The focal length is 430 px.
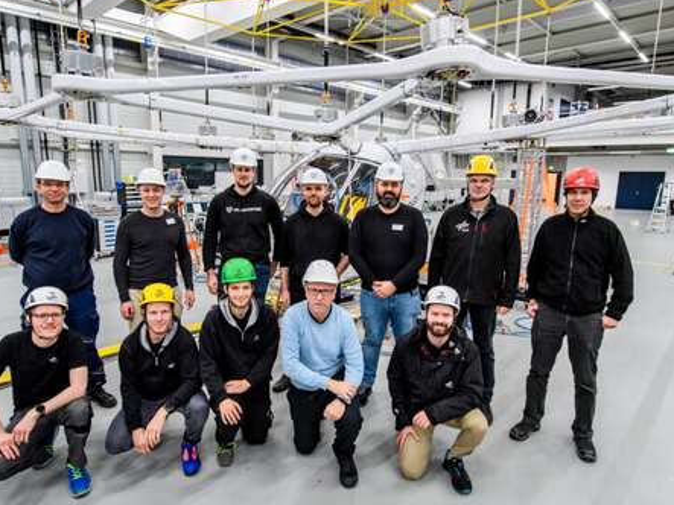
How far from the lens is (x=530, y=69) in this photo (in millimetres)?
2204

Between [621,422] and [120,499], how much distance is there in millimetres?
3533

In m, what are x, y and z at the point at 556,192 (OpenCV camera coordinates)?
(11.33, -3.12, 22.61)

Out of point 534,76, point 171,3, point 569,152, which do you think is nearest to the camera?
point 534,76

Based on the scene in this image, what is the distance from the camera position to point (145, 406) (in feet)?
8.88

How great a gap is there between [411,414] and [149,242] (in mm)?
2347

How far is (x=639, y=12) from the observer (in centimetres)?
1354

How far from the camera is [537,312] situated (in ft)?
9.94

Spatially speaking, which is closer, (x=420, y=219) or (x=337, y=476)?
(x=337, y=476)

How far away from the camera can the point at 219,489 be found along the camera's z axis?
2523mm

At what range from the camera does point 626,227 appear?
16.8 m

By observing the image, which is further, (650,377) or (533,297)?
(650,377)

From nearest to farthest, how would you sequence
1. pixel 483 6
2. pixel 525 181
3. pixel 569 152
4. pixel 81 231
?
pixel 81 231
pixel 525 181
pixel 483 6
pixel 569 152

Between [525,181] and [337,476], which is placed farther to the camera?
[525,181]

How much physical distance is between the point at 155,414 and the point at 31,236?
1.56 meters

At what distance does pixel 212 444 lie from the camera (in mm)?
2953

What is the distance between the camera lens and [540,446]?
9.95 feet

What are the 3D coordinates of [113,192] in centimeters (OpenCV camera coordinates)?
(-599, -161, 1144)

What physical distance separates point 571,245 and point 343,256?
5.58ft

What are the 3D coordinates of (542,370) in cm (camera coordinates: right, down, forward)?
(142, 82, 303)

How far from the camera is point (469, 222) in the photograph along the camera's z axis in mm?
3167

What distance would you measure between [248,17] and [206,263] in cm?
763

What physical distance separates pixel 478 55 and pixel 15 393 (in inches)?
123
